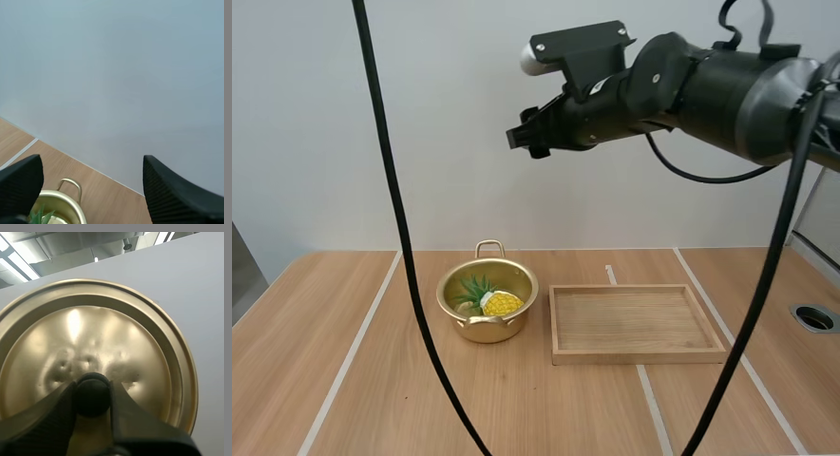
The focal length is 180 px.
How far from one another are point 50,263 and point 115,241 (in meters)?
1.172

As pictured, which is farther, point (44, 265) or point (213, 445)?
point (44, 265)

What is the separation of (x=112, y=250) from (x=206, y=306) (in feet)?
9.791

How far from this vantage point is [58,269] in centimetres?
311.7

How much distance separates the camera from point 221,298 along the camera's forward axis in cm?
40.4

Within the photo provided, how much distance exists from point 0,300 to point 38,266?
10.353ft

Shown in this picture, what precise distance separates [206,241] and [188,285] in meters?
0.113

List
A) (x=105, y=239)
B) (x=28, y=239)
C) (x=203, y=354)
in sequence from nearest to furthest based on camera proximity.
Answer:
(x=203, y=354) → (x=28, y=239) → (x=105, y=239)

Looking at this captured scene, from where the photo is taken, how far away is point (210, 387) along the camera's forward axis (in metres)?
0.408

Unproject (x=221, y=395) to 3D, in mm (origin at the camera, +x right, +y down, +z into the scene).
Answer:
(249, 119, 410)

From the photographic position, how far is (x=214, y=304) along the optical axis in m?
0.404

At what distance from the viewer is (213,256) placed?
1.342 ft

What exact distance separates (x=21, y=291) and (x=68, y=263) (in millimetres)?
3031

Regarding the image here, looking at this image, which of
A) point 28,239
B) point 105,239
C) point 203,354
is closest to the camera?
point 203,354

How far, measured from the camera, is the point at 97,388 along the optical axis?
0.121 metres

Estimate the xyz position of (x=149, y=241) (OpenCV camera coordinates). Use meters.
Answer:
(0.540, -1.469, 2.587)

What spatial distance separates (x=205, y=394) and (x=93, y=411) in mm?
372

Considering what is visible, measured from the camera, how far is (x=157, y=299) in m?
0.406

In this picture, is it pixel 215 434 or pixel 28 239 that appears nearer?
pixel 215 434

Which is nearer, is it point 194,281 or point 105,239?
point 194,281

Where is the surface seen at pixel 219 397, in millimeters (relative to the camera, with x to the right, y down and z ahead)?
(245, 122, 410)

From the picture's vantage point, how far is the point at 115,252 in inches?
117.74

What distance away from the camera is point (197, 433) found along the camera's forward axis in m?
0.413
